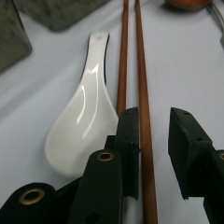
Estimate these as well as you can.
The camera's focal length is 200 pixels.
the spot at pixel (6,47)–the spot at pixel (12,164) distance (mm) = 83
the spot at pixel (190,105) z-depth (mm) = 151
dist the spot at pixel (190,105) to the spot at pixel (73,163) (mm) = 97
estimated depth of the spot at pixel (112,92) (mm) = 157
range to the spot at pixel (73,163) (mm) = 106
